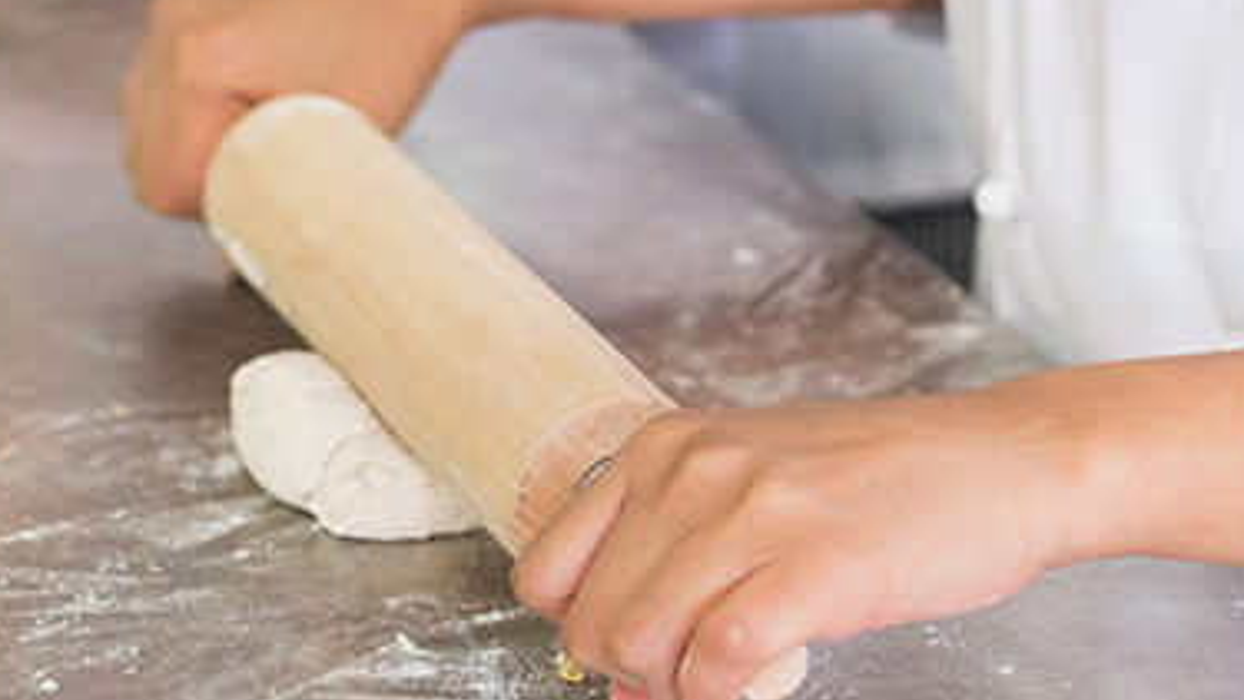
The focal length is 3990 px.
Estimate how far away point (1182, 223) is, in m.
1.502
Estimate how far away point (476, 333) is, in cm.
137.0
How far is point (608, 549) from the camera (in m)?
1.247
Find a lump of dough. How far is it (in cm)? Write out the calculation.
Pixel: (333, 452)
Opposite edges: (230, 376), (462, 532)
Size in the image = √((462 − 230)² + (532 − 376)²) = 280 px
Actual size ≈ 9.7 cm
Depth = focal length × actual size ÷ size in the image = 3990 × 9.7 ÷ 280 = 138.2 cm
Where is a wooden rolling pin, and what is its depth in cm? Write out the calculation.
Pixel: (426, 316)
Opposite edges: (233, 131), (797, 681)
Size in the image = √((797 − 233)² + (681 − 131)²) = 788 px
Actual size ≈ 27.6 cm
Depth = focal length × actual size ÷ size in the image = 3990 × 27.6 ÷ 788 = 139.8 cm
